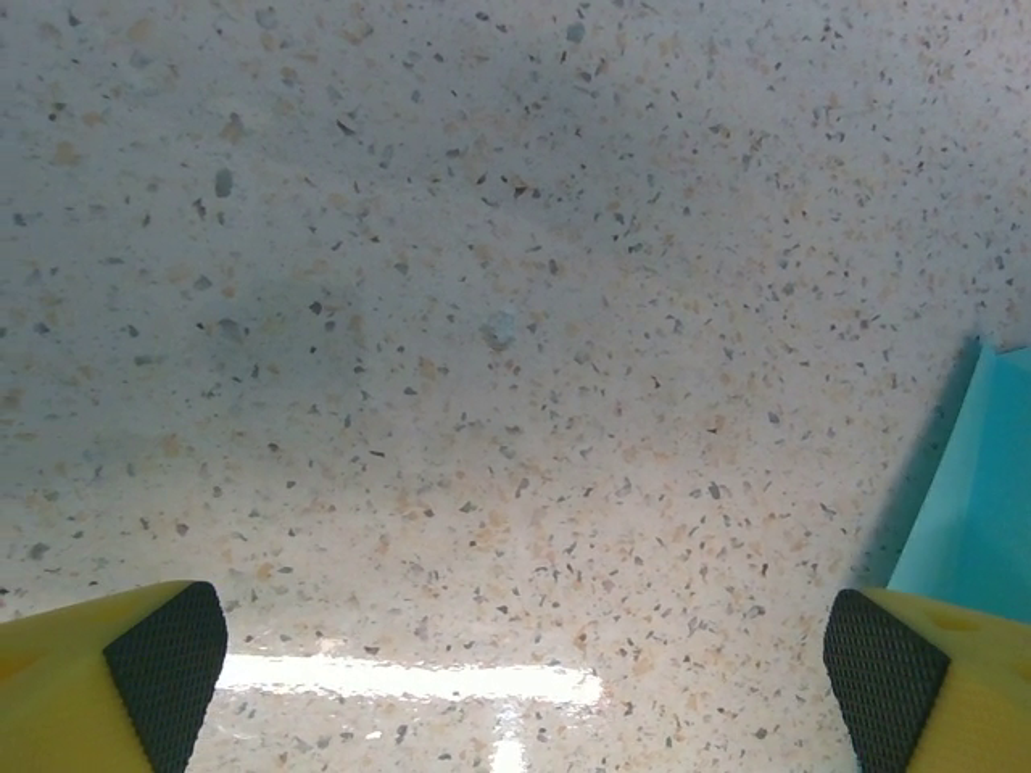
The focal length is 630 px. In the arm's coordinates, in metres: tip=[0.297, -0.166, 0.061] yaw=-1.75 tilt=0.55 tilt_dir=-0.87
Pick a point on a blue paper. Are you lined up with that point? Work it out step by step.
Blue paper: pixel (986, 483)
Spot straight below the gripper: (440, 524)
Error right in the image ≈ 0.173 m
Error up in the image ≈ -0.001 m
Image right, in the arm's axes = (cos(yaw), sin(yaw)) = (cos(-1.75), sin(-1.75)) = (-0.178, -0.984)
Image up, in the arm's axes = (-sin(yaw), cos(yaw)) = (0.984, -0.178)
Move = error right × image right + error up × image up = 0.173 × (-0.178, -0.984) + (-0.001) × (0.984, -0.178) = (-0.032, -0.170) m
Target = tip + move = (0.297, -0.166) + (-0.032, -0.170) = (0.265, -0.336) m
Distance to move = √((-0.032)² + (-0.170)²) = 0.173 m
Lined up (within 0.02 m)? 0.173 ≥ 0.02, so no
